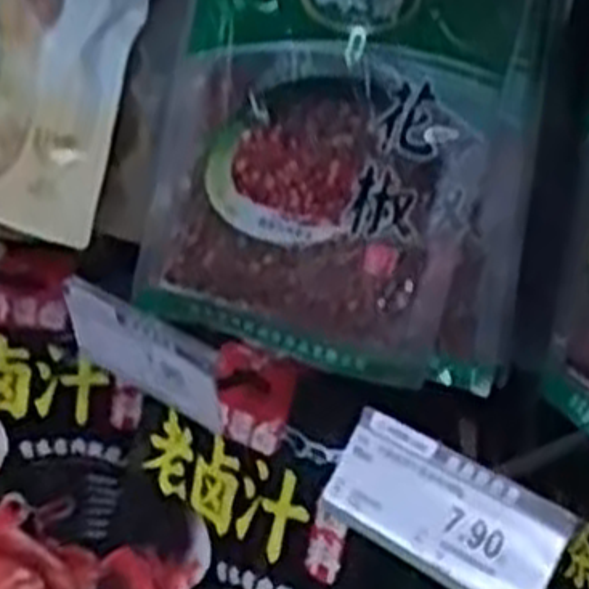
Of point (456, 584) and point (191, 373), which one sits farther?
point (191, 373)

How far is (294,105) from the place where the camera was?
0.506 m

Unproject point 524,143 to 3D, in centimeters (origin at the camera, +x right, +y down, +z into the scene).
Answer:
(9.2, -6.0, 49.7)

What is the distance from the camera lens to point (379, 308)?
0.518 m

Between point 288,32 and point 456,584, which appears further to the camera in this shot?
point 288,32

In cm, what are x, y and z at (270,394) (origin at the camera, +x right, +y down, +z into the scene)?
(-1.2, 4.9, 60.5)

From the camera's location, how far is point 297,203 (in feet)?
1.666

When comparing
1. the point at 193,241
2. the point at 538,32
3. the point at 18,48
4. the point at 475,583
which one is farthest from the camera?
the point at 18,48

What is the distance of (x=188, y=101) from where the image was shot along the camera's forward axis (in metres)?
0.517

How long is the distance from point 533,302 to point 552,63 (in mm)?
103

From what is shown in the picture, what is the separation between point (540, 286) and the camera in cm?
52.6

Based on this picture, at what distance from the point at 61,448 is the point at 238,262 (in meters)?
0.248

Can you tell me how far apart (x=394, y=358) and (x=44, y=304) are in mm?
257

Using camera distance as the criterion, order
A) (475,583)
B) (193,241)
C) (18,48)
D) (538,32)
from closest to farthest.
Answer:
(475,583) → (538,32) → (193,241) → (18,48)

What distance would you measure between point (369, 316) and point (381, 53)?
10.9 cm

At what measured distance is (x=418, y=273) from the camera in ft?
1.668

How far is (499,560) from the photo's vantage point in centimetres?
41.8

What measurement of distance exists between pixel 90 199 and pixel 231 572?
7.95 inches

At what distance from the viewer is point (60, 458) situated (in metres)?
0.723

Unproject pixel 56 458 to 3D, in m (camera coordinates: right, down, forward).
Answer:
(-0.139, 0.096, 0.723)

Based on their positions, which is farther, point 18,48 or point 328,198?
point 18,48

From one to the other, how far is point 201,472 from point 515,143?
0.829 ft

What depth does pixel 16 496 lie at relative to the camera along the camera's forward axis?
0.728m
